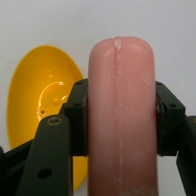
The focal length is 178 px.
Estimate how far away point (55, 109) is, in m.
0.180
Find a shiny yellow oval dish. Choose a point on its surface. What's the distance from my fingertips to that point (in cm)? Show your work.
Where the fingertips would meet: at (113, 90), depth ≈ 10.8 cm
Shiny yellow oval dish: at (36, 98), depth ≈ 17.5 cm
Ahead = object depth − fingertip depth = 17.5 − 10.8 = 6.7 cm
Right of the fingertips ≈ -7.4 cm
Down from the fingertips ≈ 0.5 cm
Distance = √(ahead² + right² + down²) = √(6.7² + (-7.4)² + 0.5²) = 10.0 cm
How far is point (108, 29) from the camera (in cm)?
23.0
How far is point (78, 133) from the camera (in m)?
0.080
